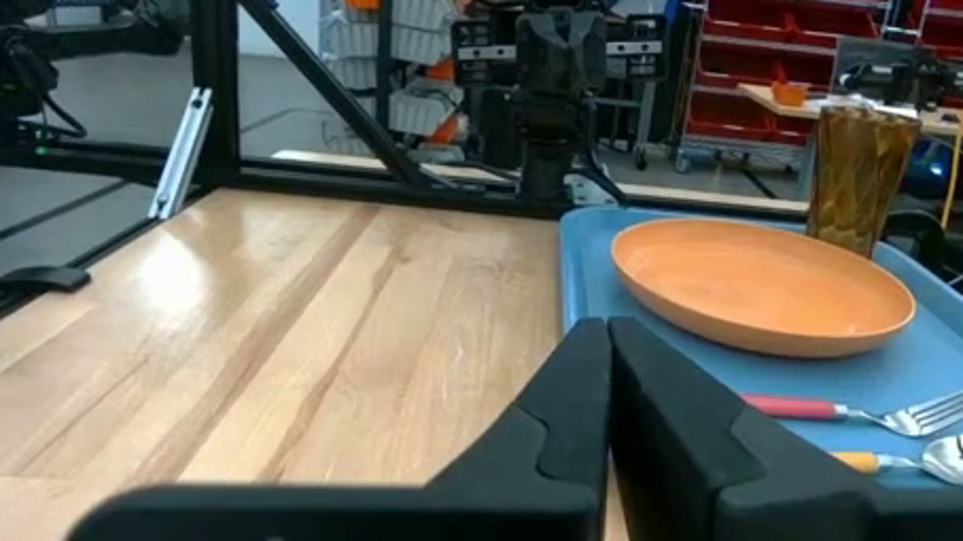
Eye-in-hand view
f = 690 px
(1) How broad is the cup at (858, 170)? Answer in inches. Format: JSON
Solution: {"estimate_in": 3.0}
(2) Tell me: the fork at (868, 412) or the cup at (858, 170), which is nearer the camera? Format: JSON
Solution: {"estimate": "fork"}
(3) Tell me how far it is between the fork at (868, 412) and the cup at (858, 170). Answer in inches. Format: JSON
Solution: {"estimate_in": 10.6}
